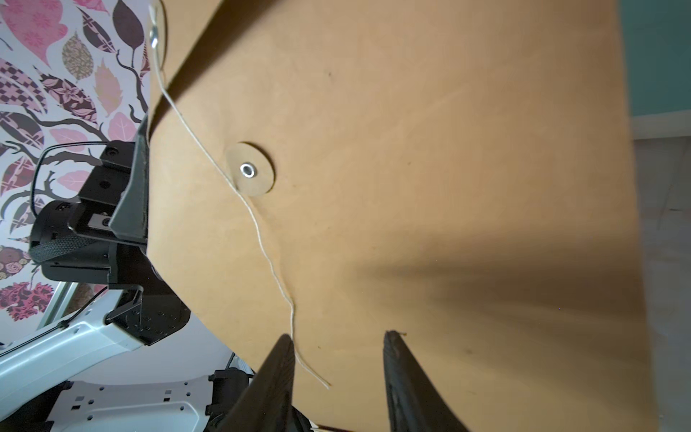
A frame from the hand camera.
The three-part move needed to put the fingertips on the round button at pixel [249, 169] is forty millimetres left, fifty-four millimetres up and forty-one millimetres forward.
